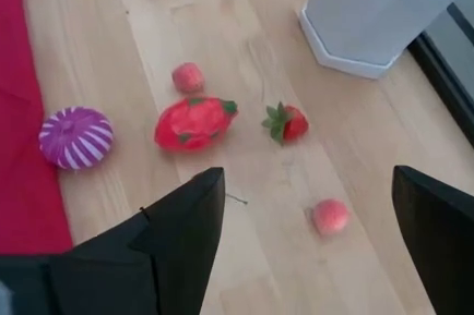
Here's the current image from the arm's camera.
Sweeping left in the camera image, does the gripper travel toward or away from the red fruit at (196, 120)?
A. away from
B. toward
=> B.
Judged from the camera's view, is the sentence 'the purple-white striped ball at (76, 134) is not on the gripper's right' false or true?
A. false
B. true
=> B.
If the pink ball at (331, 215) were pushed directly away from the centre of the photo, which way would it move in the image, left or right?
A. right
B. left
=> A.
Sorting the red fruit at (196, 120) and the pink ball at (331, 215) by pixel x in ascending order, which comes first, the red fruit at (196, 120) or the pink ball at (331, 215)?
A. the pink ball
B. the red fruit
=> B.
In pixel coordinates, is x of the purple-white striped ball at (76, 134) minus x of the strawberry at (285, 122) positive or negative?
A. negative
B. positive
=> A.
